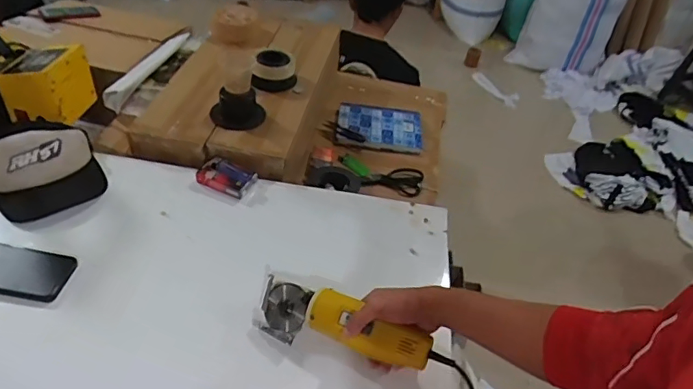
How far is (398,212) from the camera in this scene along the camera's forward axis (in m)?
0.919

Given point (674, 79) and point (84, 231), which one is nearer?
point (84, 231)

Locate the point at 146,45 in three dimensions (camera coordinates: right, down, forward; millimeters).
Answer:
(-588, -438, 1514)

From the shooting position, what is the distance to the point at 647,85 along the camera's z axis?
2367mm

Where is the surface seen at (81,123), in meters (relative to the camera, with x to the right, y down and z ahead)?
(-0.677, -0.181, 1.315)

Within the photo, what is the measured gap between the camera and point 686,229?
1.966 m

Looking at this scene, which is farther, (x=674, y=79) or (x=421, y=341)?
(x=674, y=79)

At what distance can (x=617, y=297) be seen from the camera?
6.431 ft

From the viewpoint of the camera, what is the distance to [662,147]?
214.6 centimetres

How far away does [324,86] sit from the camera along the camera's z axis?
1.392 meters

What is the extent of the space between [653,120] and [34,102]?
2.309m

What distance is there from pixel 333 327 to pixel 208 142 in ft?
1.505

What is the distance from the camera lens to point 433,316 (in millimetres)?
644

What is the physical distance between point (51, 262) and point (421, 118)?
34.06 inches

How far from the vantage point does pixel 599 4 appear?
77.76 inches

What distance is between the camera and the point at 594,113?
236.7 cm

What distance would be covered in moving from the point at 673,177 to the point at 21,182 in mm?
2208

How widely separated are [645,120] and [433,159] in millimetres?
1605

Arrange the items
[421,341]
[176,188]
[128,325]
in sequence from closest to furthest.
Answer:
[421,341]
[128,325]
[176,188]

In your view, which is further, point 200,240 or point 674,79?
point 674,79

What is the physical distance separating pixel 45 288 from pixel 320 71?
89.0cm

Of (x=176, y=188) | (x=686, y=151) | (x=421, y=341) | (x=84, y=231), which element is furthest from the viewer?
(x=686, y=151)

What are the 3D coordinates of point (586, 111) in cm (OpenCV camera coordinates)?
(110.9, -38.2, 237.6)
